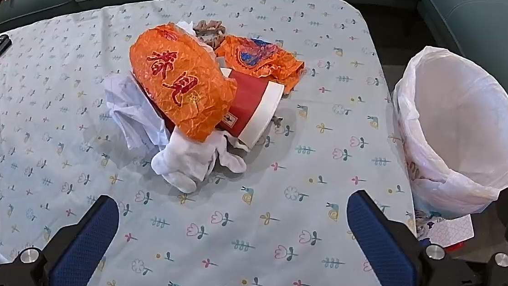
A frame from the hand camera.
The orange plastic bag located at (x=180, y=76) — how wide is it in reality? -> 8.0 centimetres.
